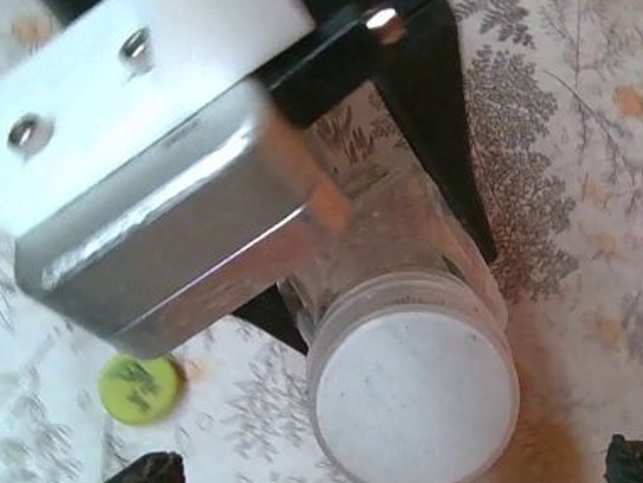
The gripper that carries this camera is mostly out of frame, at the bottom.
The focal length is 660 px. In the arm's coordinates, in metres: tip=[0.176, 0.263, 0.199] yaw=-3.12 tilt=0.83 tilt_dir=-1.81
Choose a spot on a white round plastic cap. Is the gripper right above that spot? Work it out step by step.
White round plastic cap: at (417, 394)
Where the gripper would land: (359, 478)
Offset right in the image ≈ 0.008 m
Offset up in the image ≈ 0.014 m
Image right, in the arm's axes = (cos(yaw), sin(yaw)) = (cos(-3.12), sin(-3.12)) = (-1.000, -0.022)
Image up, in the arm's axes = (-sin(yaw), cos(yaw)) = (0.022, -1.000)
Move = offset right × image right + offset up × image up = 0.008 × (-1.000, -0.022) + 0.014 × (0.022, -1.000) = (-0.008, -0.014) m
Goal = tip + move = (0.176, 0.263) + (-0.008, -0.014) = (0.168, 0.249) m
Distance to move = √((-0.008)² + (-0.014)²) = 0.016 m
Lined up (within 0.02 m)? 0.016 < 0.02, so yes
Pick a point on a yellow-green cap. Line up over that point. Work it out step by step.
Yellow-green cap: at (139, 387)
Where the gripper would land: (359, 478)
Offset right in the image ≈ -0.054 m
Offset up in the image ≈ 0.034 m
Image right, in the arm's axes = (cos(yaw), sin(yaw)) = (cos(-3.12), sin(-3.12)) = (-1.000, -0.022)
Image up, in the arm's axes = (-sin(yaw), cos(yaw)) = (0.022, -1.000)
Move = offset right × image right + offset up × image up = -0.054 × (-1.000, -0.022) + 0.034 × (0.022, -1.000) = (0.055, -0.033) m
Goal = tip + move = (0.176, 0.263) + (0.055, -0.033) = (0.231, 0.230) m
Distance to move = √(0.055² + (-0.033)²) = 0.064 m
Lined up before moving (within 0.02 m)? 0.064 ≥ 0.02, so no
